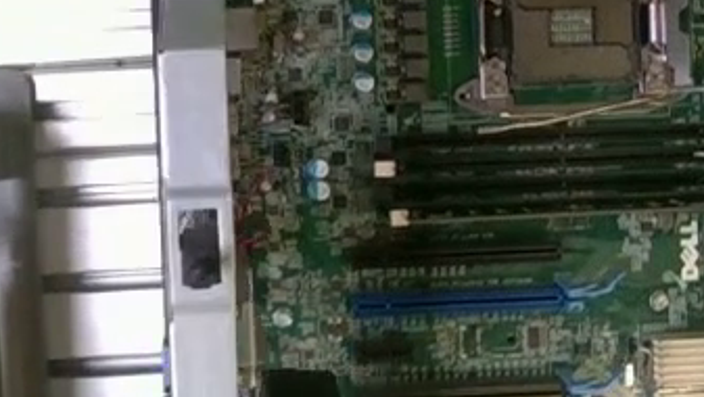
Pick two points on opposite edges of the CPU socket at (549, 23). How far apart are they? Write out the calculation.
Physical size ≈ 8.4 cm
Edge pixels: (477, 26), (679, 20)
Size in the image = √((679 - 477)² + (26 - 20)²) = 202 px
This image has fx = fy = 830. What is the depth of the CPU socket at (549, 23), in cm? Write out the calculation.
Distance from the camera = focal length × physical size / size in the image = 830 × 8.4 / 202 = 34.5 cm
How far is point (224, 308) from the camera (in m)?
0.205
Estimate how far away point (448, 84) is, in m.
0.353
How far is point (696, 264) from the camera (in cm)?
35.5
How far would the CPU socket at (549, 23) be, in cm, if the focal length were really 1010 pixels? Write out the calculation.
Distance from the camera = focal length × physical size / size in the image = 1010 × 8.4 / 202 = 42.0 cm
